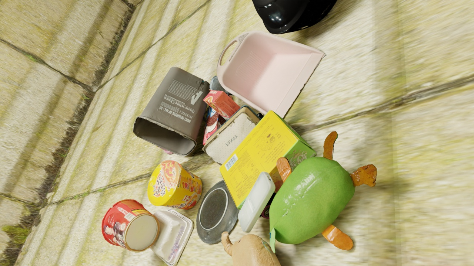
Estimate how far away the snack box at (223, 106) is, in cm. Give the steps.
Edges: (209, 91), (234, 113)
True span ≈ 9.7 cm
Span in the image = √((234 - 209)² + (113 - 91)²) = 33 px
Focal length ≈ 340 px
Distance from the camera = focal length · true span / span in the image = 340 · 9.7 / 33 = 99.9 cm
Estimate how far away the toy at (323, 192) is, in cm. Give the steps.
Edges: (334, 131), (334, 246)
True span ≈ 21.9 cm
Span in the image = 246 - 131 = 115 px
Distance from the camera = focal length · true span / span in the image = 340 · 21.9 / 115 = 64.7 cm
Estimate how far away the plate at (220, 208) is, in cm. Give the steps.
Edges: (218, 181), (218, 242)
True span ≈ 16.2 cm
Span in the image = 242 - 181 = 61 px
Distance from the camera = focal length · true span / span in the image = 340 · 16.2 / 61 = 90.3 cm
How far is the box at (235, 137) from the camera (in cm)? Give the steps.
Edges: (251, 109), (210, 156)
True span ≈ 17.2 cm
Span in the image = √((251 - 210)² + (156 - 109)²) = 62 px
Distance from the camera = focal length · true span / span in the image = 340 · 17.2 / 62 = 94.3 cm
